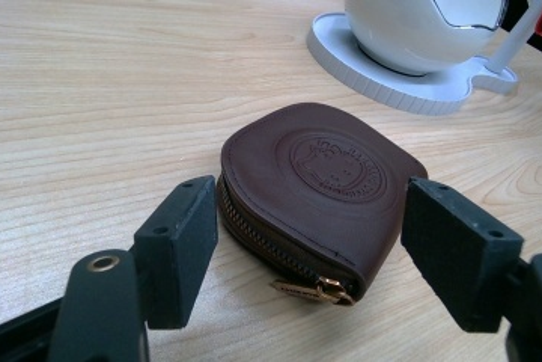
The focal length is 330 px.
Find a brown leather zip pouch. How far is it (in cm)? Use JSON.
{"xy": [316, 174], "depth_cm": 14.9}
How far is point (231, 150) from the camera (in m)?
0.143
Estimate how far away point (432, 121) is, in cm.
27.8
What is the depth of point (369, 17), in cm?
26.3
